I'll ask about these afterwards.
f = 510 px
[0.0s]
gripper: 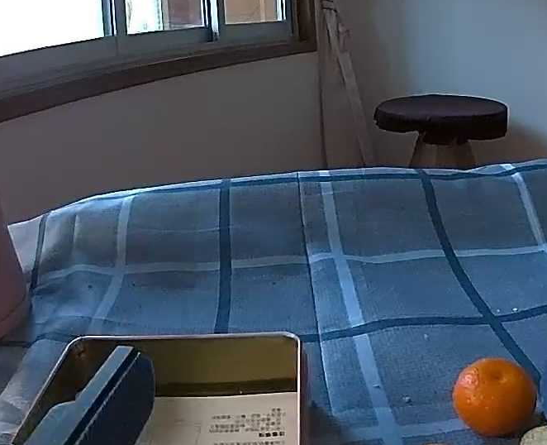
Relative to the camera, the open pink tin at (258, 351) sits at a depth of 29.7 cm.
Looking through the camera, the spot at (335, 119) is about 258.9 cm away.
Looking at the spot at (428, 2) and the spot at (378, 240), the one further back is the spot at (428, 2).
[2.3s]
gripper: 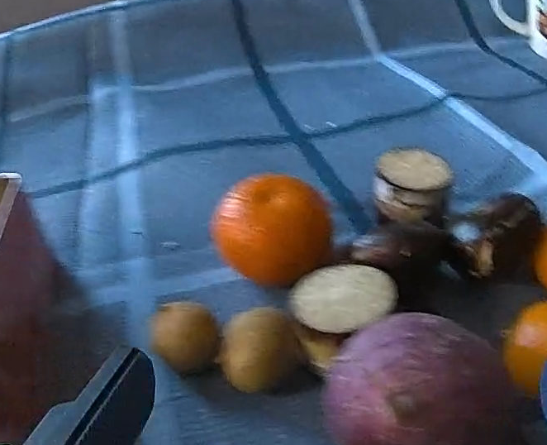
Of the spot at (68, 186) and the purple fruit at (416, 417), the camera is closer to the purple fruit at (416, 417).
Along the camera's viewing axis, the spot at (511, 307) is 17.9 cm out.
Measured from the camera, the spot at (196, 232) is 23.8 cm away.
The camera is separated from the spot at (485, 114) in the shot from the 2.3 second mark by 29.1 cm.
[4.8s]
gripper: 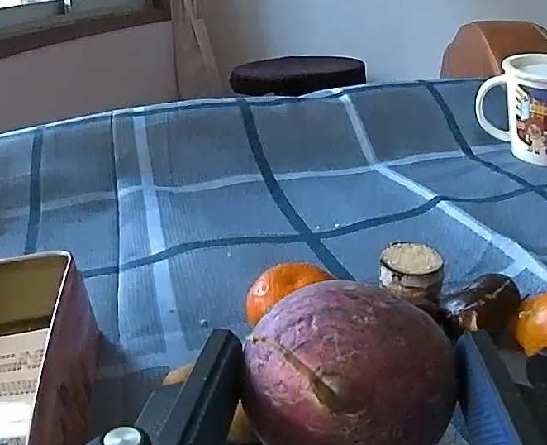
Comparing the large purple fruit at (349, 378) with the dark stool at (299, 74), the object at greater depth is the dark stool.
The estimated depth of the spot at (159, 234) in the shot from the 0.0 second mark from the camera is 48.7 cm.
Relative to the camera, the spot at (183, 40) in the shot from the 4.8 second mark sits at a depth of 242.7 cm.
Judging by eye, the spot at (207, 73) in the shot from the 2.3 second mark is 37.9 cm from the camera.
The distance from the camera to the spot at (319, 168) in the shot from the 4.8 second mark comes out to 45.7 cm.
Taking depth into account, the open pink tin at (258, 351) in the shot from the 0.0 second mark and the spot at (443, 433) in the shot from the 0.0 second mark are 11.8 cm apart.
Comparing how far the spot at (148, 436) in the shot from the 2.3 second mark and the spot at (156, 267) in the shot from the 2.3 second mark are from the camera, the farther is the spot at (156, 267) in the shot from the 2.3 second mark.
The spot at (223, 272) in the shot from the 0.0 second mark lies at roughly 45.4 cm from the camera.
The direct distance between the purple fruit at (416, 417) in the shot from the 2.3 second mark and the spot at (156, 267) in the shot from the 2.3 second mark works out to 14.4 cm.
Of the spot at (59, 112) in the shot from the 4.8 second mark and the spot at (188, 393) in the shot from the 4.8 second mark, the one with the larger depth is the spot at (59, 112) in the shot from the 4.8 second mark.
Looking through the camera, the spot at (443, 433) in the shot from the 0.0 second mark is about 25.8 cm away.
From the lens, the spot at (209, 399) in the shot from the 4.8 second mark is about 9.4 cm away.
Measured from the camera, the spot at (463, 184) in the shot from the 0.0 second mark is 50.1 cm away.
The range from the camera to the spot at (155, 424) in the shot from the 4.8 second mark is 8.6 cm.
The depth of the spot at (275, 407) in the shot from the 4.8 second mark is 9.9 cm.
